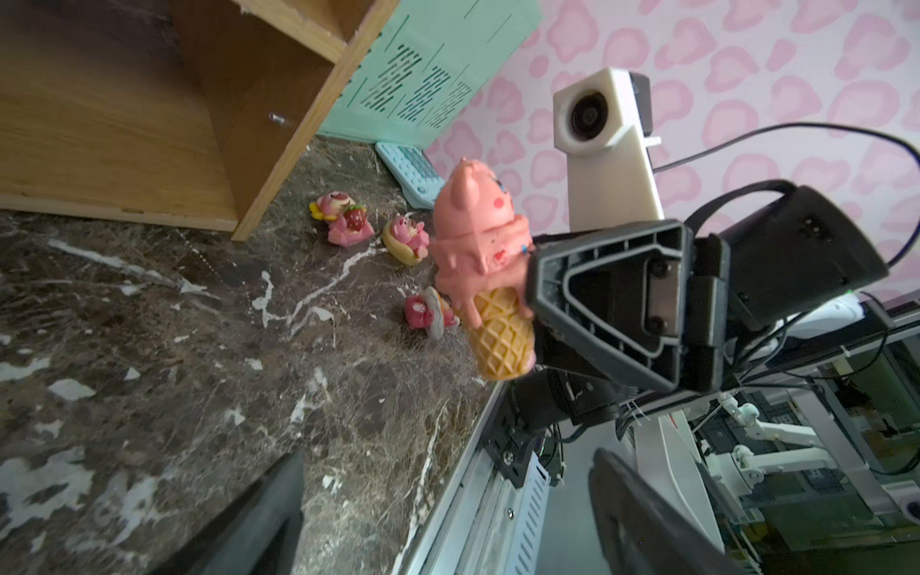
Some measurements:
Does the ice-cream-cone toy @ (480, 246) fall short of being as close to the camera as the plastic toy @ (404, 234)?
No.

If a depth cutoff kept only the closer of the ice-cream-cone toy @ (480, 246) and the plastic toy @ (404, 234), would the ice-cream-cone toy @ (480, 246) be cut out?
No.

